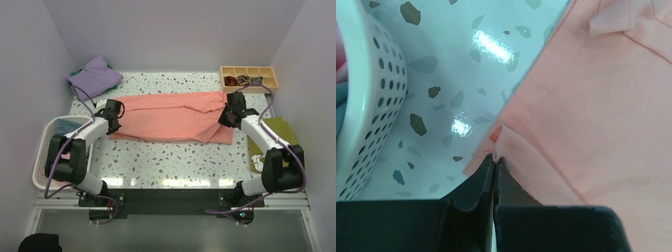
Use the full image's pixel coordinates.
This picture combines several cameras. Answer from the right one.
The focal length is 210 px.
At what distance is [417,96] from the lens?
0.582ft

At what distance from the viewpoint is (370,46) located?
89 mm

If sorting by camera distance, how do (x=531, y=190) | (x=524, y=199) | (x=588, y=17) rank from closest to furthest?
(x=524, y=199) < (x=588, y=17) < (x=531, y=190)

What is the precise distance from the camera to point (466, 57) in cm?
17.0

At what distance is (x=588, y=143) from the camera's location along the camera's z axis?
0.577 feet

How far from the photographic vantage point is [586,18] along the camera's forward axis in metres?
0.158

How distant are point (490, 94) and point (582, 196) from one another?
0.409 ft

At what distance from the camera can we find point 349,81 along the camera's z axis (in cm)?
8.9

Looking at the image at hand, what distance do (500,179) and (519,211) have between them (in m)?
0.067

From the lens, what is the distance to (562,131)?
0.175 meters

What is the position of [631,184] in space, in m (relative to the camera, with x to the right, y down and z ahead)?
(0.112, 0.051, 0.183)

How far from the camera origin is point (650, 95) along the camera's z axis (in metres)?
0.164

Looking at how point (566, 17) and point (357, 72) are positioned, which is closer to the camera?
point (357, 72)

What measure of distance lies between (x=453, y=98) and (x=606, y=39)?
0.133 metres

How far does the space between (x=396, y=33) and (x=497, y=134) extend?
4.69 inches

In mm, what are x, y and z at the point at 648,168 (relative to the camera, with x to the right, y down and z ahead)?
(125, 36, 179)

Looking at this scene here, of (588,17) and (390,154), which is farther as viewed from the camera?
(390,154)
